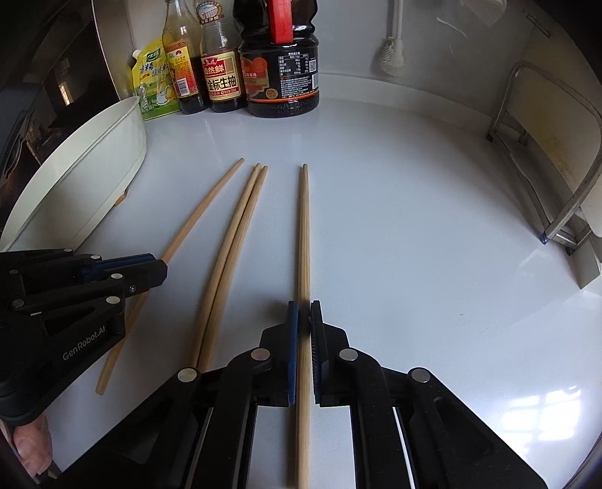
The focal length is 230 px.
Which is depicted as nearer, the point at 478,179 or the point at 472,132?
the point at 478,179

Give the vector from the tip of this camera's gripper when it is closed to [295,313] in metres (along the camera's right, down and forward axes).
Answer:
(-0.004, -0.009, -0.020)

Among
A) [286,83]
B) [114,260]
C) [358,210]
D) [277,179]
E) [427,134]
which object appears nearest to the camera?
[114,260]

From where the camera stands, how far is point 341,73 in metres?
0.268

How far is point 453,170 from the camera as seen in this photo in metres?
0.198

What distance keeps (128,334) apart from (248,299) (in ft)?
0.305

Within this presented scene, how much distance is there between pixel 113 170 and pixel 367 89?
0.348 m

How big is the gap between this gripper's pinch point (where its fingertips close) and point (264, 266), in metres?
0.043

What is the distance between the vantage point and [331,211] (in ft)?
0.555

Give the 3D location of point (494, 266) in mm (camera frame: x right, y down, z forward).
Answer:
(154, 9, 138)

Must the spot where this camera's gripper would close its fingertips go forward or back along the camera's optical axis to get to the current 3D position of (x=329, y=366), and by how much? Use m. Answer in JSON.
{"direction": "back", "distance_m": 0.056}

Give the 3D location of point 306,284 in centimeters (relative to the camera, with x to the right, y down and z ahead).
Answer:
(0.2, 1.7, 13.7)

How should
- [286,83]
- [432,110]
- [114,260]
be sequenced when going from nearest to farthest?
1. [114,260]
2. [286,83]
3. [432,110]

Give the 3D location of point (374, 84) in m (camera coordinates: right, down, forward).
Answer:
(0.107, -0.255, 0.262)

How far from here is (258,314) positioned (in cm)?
13.0

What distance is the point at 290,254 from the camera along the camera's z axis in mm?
150

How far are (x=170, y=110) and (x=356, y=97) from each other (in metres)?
0.333

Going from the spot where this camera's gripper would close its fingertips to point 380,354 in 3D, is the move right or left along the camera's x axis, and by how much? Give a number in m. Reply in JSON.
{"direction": "right", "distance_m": 0.042}

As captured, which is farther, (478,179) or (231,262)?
(478,179)

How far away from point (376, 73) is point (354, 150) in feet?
0.593

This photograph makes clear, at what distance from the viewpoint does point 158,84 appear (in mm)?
280

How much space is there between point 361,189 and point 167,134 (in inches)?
11.66

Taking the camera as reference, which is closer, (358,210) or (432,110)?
(358,210)

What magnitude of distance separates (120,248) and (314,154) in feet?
0.666

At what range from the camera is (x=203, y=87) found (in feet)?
0.882

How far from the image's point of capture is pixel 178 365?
112 mm

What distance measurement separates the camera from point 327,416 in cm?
9.8
